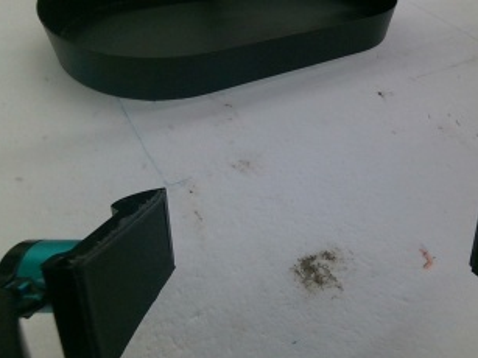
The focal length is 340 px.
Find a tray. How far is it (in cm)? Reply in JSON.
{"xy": [220, 58], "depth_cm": 21.9}
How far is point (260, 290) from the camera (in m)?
0.149
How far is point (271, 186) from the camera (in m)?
0.188
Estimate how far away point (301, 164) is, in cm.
20.1
